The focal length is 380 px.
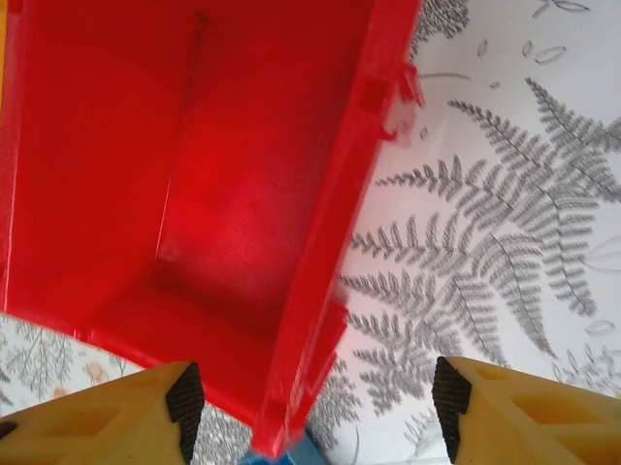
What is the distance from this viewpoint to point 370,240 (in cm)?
17.1

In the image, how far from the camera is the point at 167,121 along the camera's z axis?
182 millimetres

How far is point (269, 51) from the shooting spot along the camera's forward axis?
0.171m

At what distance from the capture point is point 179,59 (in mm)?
175

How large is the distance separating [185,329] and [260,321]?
0.037 meters

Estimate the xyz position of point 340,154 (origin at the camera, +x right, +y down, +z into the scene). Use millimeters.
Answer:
(7, -19, 94)

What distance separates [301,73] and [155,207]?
100 mm

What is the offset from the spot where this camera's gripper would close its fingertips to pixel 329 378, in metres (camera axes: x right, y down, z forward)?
(0.007, 0.038, 0.096)

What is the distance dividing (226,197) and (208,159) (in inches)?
0.83

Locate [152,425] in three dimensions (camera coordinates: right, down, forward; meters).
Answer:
(-0.028, 0.034, 0.066)

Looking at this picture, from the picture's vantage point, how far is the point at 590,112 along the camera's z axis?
13.7 centimetres

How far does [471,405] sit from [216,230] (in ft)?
0.491

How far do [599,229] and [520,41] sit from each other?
0.253 ft

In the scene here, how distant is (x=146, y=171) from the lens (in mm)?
181

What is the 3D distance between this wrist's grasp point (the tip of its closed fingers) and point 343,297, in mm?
87

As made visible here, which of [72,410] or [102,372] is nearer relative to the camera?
[72,410]

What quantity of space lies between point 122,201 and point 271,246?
7.2 cm

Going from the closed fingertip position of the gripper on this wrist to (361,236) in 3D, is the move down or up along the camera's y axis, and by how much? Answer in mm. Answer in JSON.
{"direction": "up", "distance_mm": 34}

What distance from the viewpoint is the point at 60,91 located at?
13.0 cm

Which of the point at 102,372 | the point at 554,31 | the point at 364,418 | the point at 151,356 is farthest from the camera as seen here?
the point at 102,372

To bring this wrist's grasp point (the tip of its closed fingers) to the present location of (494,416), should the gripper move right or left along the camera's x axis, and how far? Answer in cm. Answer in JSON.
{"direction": "right", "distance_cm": 3.1}

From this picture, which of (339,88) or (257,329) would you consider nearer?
(339,88)

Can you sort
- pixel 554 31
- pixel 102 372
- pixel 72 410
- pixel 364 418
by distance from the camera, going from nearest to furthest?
pixel 72 410 → pixel 554 31 → pixel 364 418 → pixel 102 372

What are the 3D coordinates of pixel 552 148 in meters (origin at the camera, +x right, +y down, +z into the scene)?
(0.091, -0.032, 0.143)

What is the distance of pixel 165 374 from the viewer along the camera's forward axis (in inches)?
3.16

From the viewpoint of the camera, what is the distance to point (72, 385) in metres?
0.251

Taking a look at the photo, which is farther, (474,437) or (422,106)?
(422,106)
